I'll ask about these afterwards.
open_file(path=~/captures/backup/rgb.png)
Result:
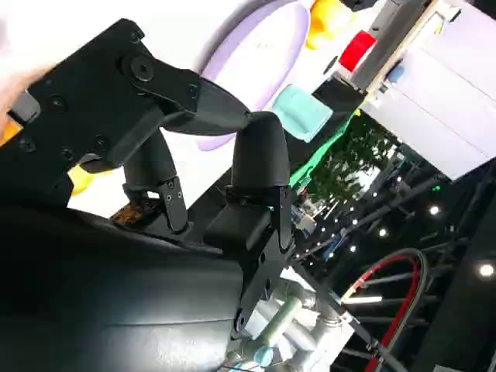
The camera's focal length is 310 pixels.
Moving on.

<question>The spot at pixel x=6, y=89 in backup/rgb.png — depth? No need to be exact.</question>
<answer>I'd say 159 mm.</answer>
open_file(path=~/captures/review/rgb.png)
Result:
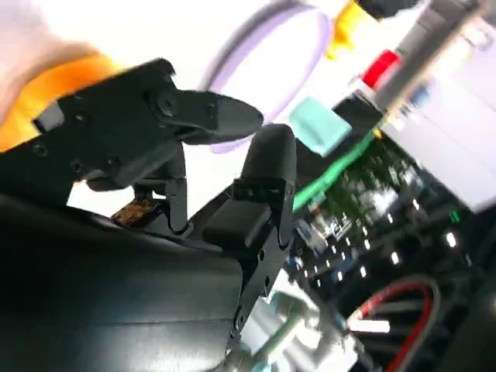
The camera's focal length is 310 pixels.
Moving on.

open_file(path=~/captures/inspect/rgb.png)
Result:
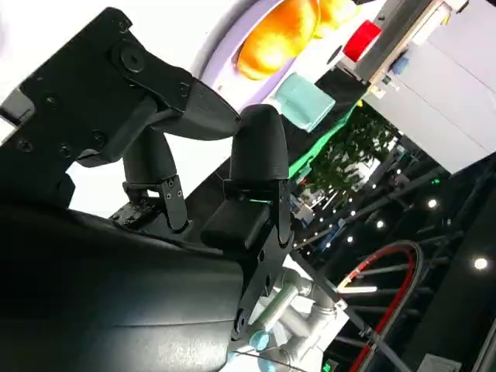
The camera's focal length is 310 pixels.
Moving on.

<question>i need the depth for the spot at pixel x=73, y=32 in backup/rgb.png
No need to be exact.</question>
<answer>163 mm, roughly.</answer>
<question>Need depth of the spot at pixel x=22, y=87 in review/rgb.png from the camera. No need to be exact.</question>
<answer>Around 161 mm.</answer>
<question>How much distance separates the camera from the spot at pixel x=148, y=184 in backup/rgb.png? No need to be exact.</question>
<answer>Roughly 126 mm from the viewpoint.</answer>
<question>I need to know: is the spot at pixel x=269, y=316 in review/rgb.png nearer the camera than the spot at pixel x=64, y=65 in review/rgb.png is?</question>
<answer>no</answer>
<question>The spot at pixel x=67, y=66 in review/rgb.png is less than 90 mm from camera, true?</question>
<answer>no</answer>
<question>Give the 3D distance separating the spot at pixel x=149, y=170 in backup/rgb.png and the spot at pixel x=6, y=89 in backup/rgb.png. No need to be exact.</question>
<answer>I get 104 mm.</answer>
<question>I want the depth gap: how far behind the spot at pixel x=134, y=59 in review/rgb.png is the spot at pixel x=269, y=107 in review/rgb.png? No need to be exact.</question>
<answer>228 mm farther.</answer>
